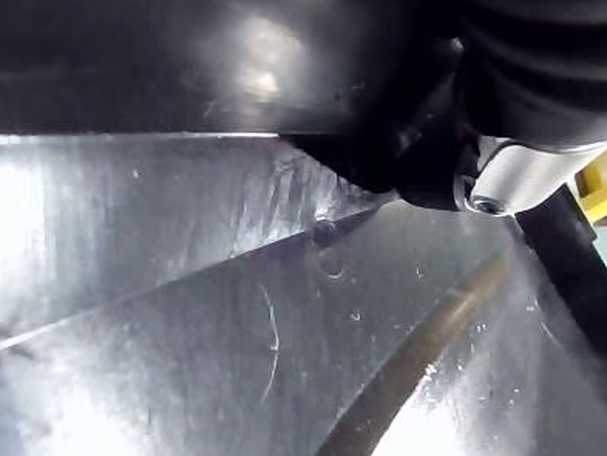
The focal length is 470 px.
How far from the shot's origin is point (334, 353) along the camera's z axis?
0.09 m

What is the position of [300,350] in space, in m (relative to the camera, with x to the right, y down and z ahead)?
(-0.001, 0.022, 0.087)

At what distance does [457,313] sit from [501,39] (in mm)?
81

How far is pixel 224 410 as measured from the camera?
0.07 metres

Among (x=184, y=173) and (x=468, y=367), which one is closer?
(x=184, y=173)

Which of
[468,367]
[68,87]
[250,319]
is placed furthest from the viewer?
[468,367]

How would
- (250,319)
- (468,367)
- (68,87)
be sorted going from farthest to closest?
(468,367)
(250,319)
(68,87)

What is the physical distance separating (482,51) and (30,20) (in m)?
0.06

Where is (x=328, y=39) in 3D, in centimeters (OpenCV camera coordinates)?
(0.4, -2.9, 7.1)

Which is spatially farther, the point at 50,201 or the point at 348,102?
the point at 348,102

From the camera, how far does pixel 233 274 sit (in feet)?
0.26

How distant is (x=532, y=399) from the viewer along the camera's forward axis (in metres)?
0.14

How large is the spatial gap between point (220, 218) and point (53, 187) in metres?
0.03

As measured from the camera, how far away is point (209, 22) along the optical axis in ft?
0.20

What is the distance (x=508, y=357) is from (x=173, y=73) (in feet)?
0.39

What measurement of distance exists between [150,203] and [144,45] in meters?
0.02

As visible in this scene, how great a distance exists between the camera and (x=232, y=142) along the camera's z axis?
8.1cm

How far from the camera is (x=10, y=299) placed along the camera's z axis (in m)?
0.06

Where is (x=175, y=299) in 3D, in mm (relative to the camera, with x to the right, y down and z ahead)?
(-20, 11, 71)

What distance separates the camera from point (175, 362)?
0.07 metres

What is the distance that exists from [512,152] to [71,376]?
0.08 m

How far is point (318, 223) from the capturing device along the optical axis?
96 mm
